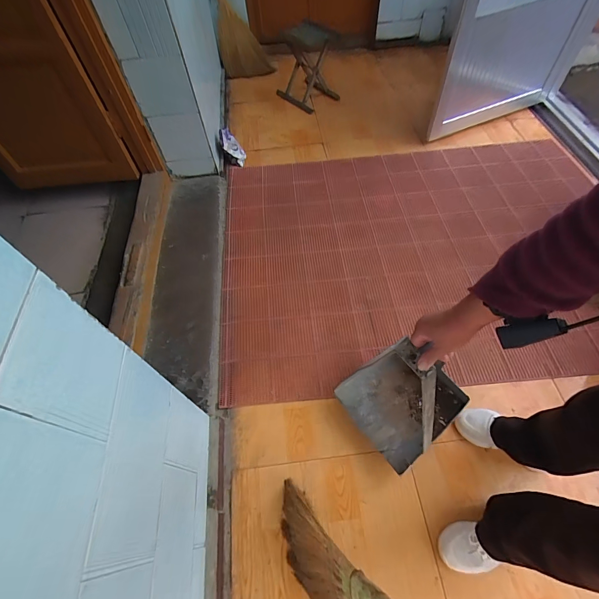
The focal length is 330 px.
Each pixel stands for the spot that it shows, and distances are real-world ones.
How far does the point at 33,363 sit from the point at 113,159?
4.342ft

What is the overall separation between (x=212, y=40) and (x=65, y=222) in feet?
4.65

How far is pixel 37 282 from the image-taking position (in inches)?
14.63

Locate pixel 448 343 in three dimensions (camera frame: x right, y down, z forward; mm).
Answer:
(219, 64, 489)

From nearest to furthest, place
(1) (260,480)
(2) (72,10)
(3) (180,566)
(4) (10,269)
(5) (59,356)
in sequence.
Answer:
(4) (10,269), (5) (59,356), (3) (180,566), (1) (260,480), (2) (72,10)

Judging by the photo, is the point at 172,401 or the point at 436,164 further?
the point at 436,164

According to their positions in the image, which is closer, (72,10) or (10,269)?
(10,269)

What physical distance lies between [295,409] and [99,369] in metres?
0.65

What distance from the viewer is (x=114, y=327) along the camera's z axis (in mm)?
1052

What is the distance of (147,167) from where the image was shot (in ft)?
4.80

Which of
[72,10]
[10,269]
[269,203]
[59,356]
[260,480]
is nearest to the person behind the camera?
[10,269]

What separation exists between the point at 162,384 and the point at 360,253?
0.92 meters

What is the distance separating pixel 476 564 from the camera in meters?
0.76

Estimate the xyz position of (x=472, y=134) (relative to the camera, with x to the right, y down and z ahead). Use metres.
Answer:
(0.859, -0.816, 1.649)

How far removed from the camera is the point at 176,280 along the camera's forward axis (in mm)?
1247

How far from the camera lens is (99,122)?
128.0cm

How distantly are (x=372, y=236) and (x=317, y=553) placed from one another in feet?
3.52

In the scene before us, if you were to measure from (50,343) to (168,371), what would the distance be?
2.280 feet

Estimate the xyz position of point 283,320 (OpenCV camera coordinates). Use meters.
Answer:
(-0.056, 0.073, 1.165)

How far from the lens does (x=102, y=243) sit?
140.4 cm

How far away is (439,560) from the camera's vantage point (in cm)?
80.3

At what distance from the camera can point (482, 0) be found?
118.2cm

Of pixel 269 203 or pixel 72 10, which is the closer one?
pixel 72 10
